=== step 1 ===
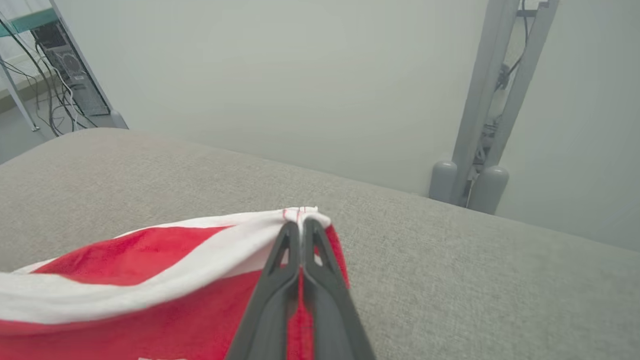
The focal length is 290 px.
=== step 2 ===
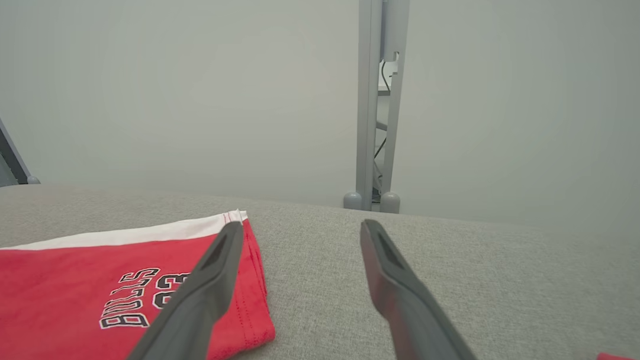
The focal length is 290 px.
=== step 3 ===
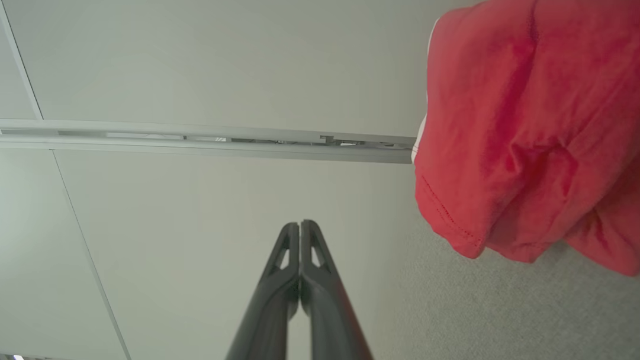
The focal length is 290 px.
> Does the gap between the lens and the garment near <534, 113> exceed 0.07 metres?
yes
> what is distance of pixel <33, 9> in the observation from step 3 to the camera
0.585 metres
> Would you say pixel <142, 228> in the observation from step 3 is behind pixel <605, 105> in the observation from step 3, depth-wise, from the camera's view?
yes
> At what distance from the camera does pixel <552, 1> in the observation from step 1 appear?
0.364 metres
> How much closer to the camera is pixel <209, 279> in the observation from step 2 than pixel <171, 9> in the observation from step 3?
0.532 metres
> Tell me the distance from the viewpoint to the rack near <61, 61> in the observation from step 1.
1.185 metres
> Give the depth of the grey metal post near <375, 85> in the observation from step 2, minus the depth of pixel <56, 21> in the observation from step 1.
-0.546 metres
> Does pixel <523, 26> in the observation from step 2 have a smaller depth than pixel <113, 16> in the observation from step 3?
yes
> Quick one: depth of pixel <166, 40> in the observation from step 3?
0.639 metres
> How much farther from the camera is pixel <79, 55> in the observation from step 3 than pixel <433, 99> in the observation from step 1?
0.147 metres
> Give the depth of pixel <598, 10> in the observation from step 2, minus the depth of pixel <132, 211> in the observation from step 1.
0.155 metres
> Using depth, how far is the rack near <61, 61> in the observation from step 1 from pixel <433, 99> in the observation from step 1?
1.526 metres
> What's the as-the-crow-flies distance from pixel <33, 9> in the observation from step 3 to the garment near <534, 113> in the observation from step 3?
0.912 metres
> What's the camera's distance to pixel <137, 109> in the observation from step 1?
0.854 metres
